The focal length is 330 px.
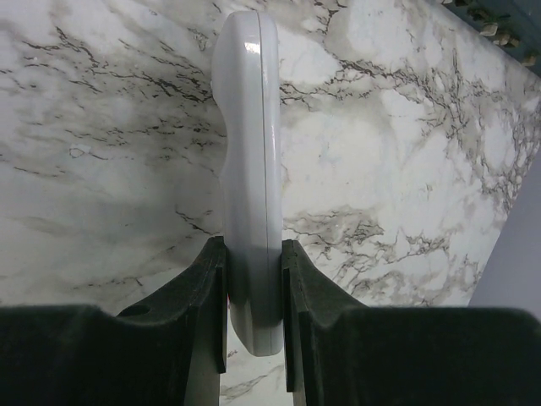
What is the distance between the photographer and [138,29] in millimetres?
128

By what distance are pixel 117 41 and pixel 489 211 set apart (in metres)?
0.447

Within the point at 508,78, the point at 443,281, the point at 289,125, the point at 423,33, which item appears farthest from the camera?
the point at 443,281

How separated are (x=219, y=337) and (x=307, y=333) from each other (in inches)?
2.03

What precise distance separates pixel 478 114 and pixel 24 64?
1.145ft

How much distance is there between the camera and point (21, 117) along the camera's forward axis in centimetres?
11.6

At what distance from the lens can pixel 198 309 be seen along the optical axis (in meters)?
0.075

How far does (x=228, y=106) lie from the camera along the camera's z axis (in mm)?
108

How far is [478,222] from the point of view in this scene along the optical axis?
404mm

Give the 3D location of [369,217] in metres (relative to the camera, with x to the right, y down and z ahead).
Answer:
(0.077, 0.010, 0.262)

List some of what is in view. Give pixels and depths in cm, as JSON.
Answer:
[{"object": "white remote control", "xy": [249, 144], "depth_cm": 10.8}]

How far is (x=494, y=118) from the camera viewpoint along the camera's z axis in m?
0.339

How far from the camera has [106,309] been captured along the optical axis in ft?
0.514

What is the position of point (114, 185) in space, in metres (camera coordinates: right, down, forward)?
(-0.068, -0.008, 0.141)

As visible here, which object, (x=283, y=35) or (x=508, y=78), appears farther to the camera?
(x=508, y=78)

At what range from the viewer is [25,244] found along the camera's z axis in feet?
0.422

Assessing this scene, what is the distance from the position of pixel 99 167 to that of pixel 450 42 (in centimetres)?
26.2

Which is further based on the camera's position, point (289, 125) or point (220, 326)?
point (289, 125)
